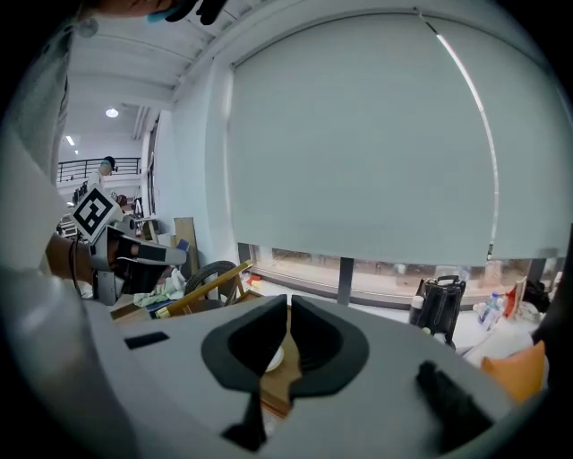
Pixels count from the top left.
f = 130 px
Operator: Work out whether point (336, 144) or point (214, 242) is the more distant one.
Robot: Point (214, 242)
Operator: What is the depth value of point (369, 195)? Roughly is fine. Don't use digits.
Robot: Fifty-eight centimetres
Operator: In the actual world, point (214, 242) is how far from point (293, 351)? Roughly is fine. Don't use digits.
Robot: Ninety-six centimetres
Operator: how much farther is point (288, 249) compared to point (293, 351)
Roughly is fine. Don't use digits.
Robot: Fifty-six centimetres
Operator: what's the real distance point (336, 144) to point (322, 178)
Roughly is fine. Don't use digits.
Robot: Nineteen centimetres
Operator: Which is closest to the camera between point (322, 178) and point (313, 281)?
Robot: Point (322, 178)
